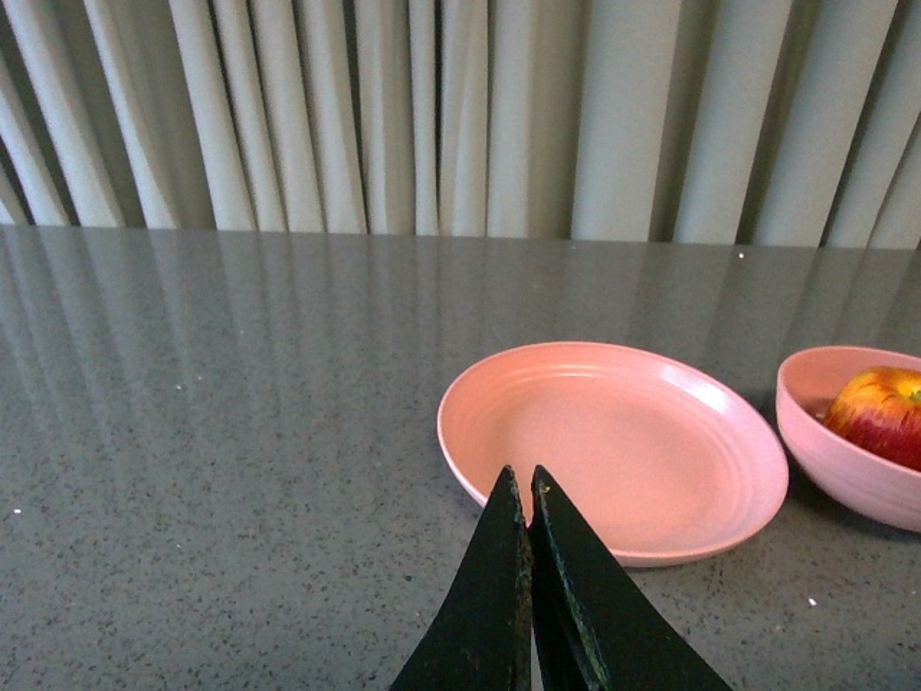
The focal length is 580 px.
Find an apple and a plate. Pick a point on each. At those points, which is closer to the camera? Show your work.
Apple: pixel (874, 411), depth ≈ 30.0 cm
Plate: pixel (664, 457), depth ≈ 34.5 cm
Compare the depths: 30.0 < 34.5
Closer: apple
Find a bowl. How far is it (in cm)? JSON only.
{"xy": [868, 482], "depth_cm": 27.2}
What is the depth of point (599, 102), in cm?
65.2
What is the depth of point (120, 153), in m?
0.702
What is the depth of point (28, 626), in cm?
24.5
